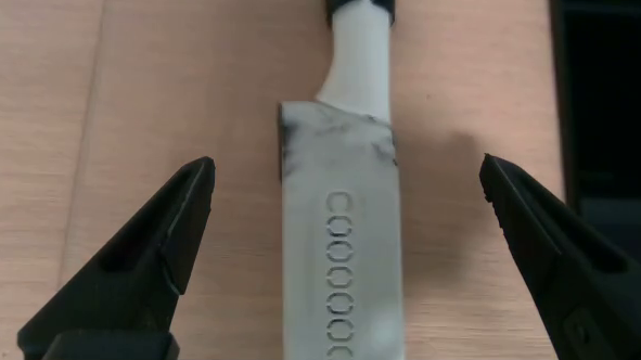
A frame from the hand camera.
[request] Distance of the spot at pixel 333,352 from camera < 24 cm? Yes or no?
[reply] Yes.
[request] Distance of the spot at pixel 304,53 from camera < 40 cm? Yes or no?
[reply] Yes.
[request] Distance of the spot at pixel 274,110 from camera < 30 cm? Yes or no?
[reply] Yes.
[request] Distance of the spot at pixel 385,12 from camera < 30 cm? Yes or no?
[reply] Yes.
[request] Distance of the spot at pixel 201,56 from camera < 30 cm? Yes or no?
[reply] Yes.
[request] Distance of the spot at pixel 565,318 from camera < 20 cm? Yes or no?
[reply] Yes.
